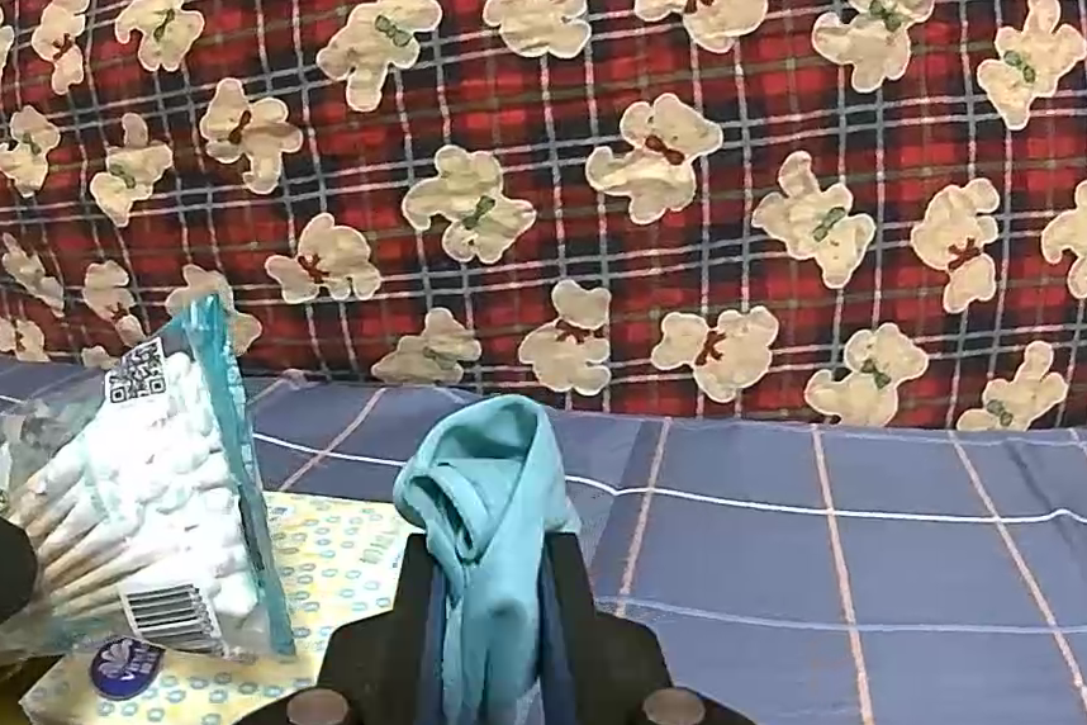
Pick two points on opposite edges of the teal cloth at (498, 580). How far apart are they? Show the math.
Actual size ≈ 4.5 cm
Endpoints: (467, 409), (523, 711)
Size in pixels = sqrt((523 - 467)^2 + (711 - 409)^2) = 307 px
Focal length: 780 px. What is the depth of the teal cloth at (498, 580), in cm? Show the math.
Depth = focal length * actual size / size in pixels = 780 * 4.5 / 307 = 11.4 cm
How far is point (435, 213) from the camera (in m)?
0.45
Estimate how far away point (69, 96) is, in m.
0.47
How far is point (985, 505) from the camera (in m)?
0.33
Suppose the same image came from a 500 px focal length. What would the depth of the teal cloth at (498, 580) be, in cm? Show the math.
Depth = focal length * actual size / size in pixels = 500 * 4.5 / 307 = 7.3 cm
